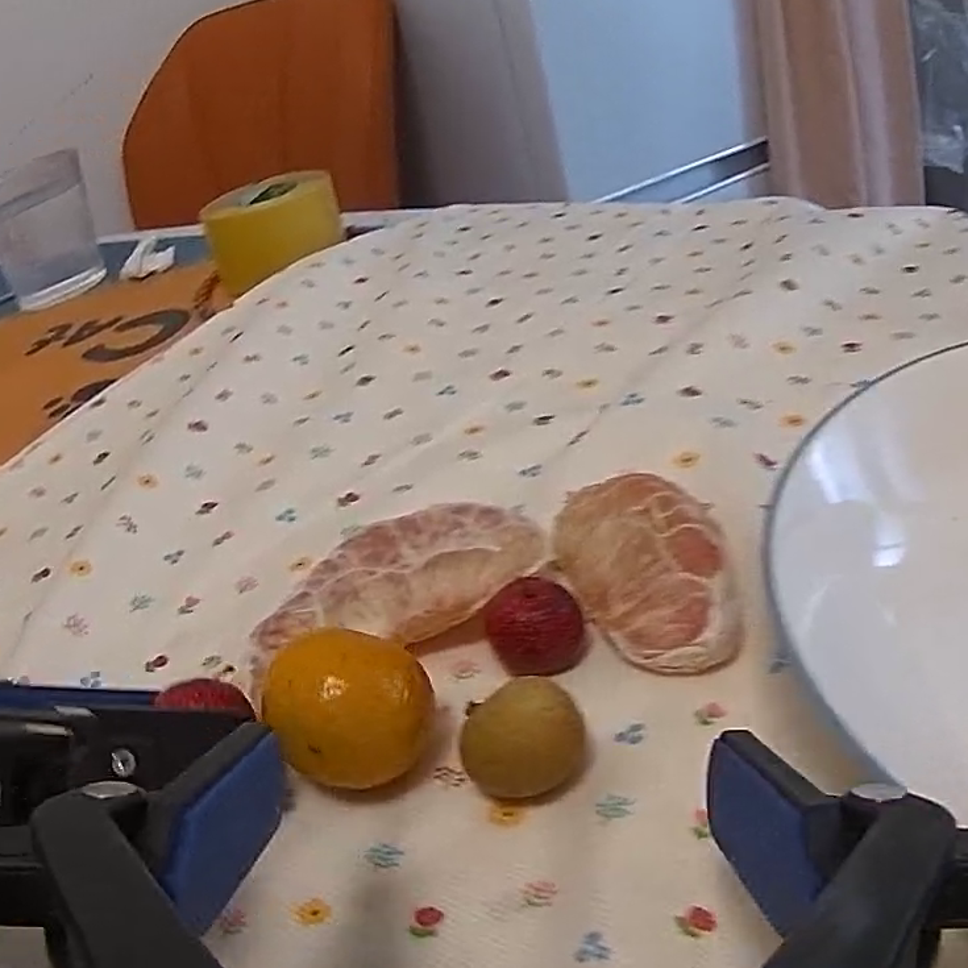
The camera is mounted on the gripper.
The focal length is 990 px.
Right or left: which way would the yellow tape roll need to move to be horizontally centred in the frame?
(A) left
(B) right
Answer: B
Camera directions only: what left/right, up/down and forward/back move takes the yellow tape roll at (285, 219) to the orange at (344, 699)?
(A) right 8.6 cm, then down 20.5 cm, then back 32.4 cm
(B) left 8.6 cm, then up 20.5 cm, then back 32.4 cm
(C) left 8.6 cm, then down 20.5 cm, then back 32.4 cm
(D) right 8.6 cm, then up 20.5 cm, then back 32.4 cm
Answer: A
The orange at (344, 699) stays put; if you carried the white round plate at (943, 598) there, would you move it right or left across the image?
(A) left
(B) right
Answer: A
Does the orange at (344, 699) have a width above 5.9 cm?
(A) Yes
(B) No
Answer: B
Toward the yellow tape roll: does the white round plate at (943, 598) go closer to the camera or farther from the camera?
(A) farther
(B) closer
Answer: A
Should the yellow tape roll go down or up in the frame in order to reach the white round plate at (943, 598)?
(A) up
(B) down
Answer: B
